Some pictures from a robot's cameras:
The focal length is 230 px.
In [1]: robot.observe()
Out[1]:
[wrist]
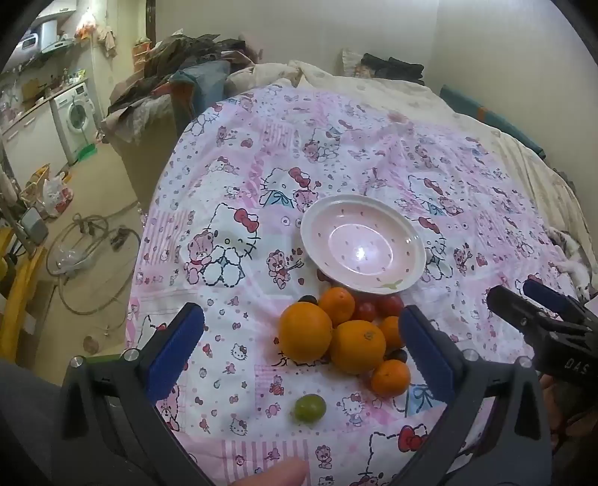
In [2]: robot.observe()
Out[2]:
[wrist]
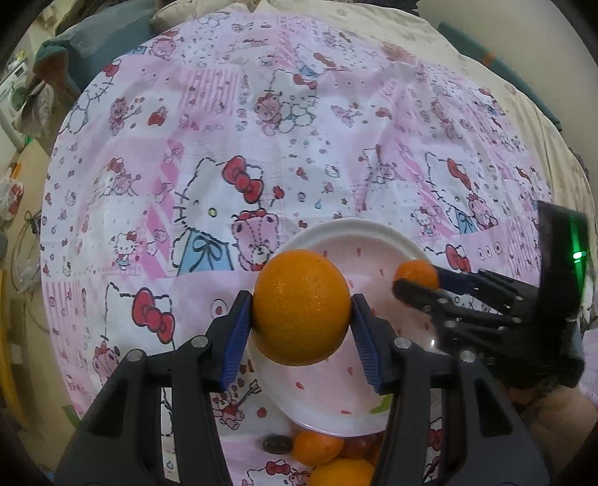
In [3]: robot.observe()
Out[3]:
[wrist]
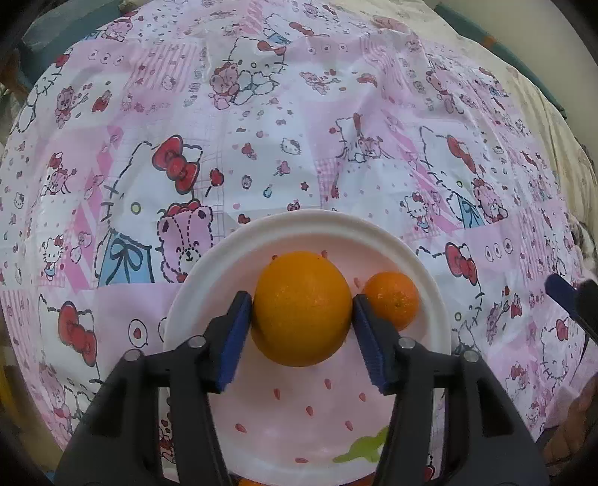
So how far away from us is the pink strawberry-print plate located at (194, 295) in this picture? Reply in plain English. Close to 0.124 meters.
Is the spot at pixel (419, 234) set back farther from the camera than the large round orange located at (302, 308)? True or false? True.
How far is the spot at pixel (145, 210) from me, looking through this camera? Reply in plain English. Close to 0.141 meters.
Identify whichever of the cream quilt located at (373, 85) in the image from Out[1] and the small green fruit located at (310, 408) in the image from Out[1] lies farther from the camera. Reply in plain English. Looks like the cream quilt.
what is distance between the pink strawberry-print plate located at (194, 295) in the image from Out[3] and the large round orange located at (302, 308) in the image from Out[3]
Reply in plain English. ~0.069 meters
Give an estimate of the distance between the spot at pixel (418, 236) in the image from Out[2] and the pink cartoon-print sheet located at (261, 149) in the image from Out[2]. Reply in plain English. approx 0.205 meters
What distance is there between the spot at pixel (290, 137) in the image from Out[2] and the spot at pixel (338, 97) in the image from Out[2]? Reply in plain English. Just about 0.130 meters.
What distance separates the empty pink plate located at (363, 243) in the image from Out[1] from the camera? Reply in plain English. Its depth is about 0.358 meters.
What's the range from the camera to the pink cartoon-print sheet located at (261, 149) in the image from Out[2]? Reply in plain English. I'd estimate 0.249 meters.
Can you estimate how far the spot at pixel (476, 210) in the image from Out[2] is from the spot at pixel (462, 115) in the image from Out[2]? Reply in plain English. ~0.276 meters
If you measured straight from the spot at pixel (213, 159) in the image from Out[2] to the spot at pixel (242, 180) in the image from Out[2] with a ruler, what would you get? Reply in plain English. Around 0.050 meters, point to point.
